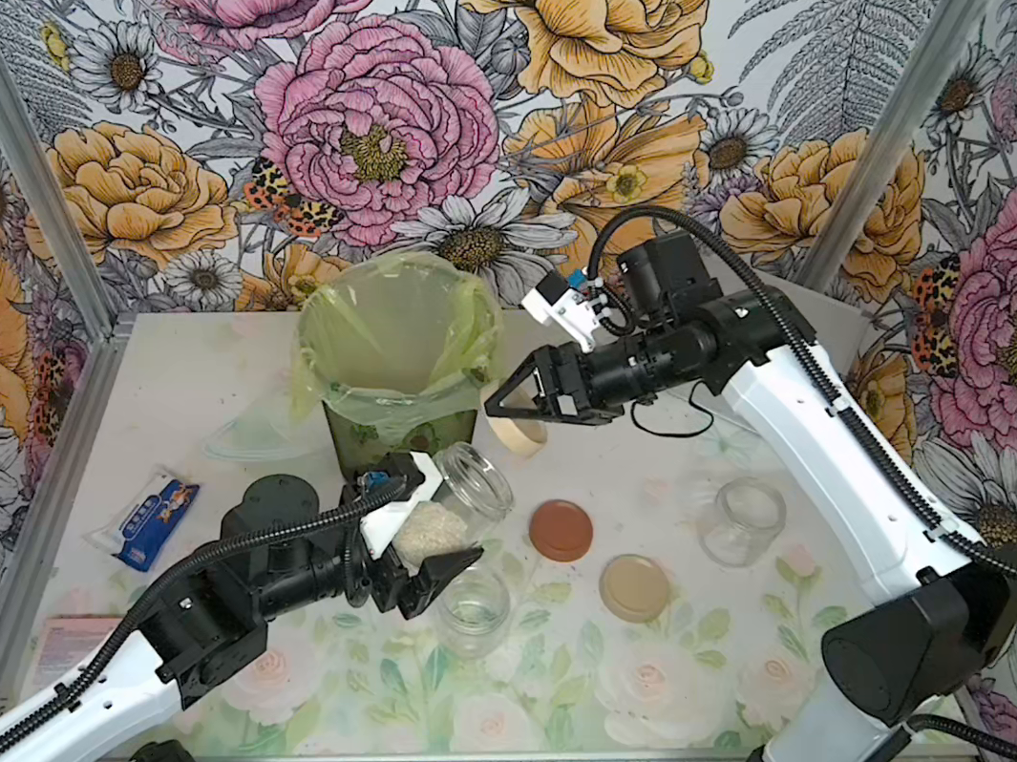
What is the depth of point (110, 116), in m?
0.992
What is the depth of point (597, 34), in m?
0.917
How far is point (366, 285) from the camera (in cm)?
91.0
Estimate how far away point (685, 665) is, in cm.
87.4
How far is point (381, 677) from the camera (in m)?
0.858
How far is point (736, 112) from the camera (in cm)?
100.1
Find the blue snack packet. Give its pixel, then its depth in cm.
(141, 526), 95.1 cm
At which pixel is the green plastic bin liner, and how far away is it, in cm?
(402, 345), 93.8 cm
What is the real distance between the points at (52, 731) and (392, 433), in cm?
43.5
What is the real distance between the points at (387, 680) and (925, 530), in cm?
59.5
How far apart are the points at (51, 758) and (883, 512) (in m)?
0.551
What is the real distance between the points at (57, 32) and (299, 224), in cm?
39.7
